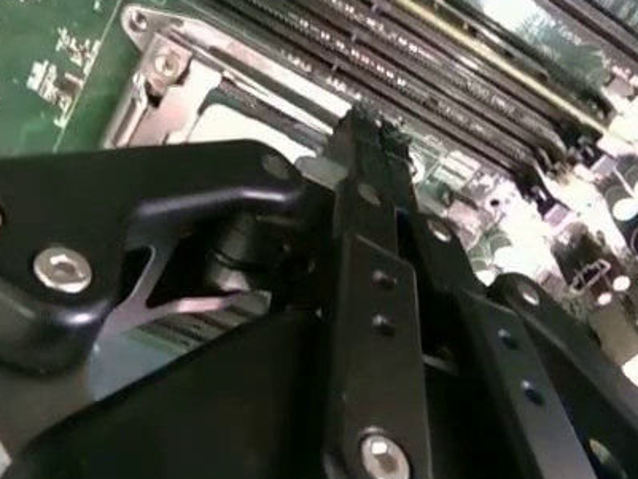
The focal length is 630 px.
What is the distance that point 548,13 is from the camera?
166 millimetres

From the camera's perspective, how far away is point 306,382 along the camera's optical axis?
7.8 cm

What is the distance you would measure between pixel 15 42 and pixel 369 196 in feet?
0.409

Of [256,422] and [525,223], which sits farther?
[525,223]

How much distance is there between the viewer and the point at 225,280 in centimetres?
10.9

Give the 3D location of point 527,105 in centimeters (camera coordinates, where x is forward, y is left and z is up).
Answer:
(18.6, -6.2, 4.0)

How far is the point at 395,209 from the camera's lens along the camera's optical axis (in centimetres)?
12.2

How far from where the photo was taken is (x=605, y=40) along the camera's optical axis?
166 mm

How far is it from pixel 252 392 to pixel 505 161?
5.76 inches

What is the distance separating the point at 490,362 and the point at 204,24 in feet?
0.423

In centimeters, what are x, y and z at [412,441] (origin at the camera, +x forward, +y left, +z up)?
(6.8, -1.0, -2.1)

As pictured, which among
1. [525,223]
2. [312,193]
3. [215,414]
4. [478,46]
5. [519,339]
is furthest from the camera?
[525,223]

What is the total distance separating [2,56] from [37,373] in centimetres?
14.3

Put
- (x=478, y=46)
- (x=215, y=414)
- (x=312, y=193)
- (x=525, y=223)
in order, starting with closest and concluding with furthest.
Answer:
(x=215, y=414) → (x=312, y=193) → (x=478, y=46) → (x=525, y=223)

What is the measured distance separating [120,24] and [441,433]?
146 millimetres

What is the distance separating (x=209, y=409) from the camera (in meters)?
0.069

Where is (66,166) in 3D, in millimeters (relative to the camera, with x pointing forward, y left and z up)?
(87, 35, 10)

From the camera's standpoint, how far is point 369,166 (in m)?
0.132

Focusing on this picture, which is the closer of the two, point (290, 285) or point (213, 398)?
point (213, 398)

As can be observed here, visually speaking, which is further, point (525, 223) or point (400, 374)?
point (525, 223)

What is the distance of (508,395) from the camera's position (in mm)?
80

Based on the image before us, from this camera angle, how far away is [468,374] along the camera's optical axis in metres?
0.089

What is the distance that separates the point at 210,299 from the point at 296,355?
1.22 inches
